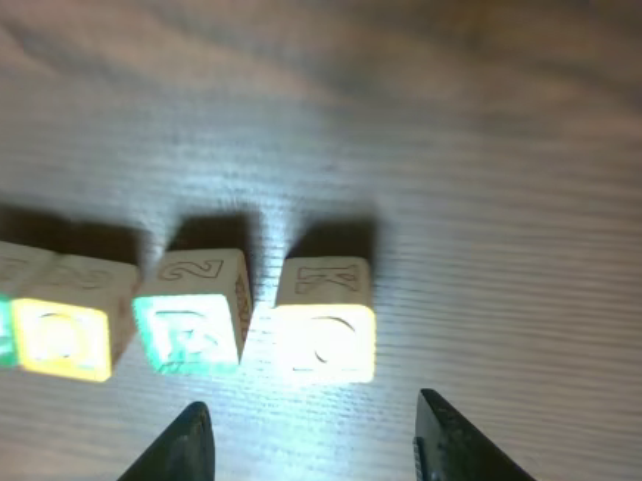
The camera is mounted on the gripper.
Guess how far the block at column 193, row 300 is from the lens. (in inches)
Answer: 5.7 in
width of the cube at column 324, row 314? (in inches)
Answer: 1.1 in
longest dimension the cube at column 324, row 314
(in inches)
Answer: 1.6 in
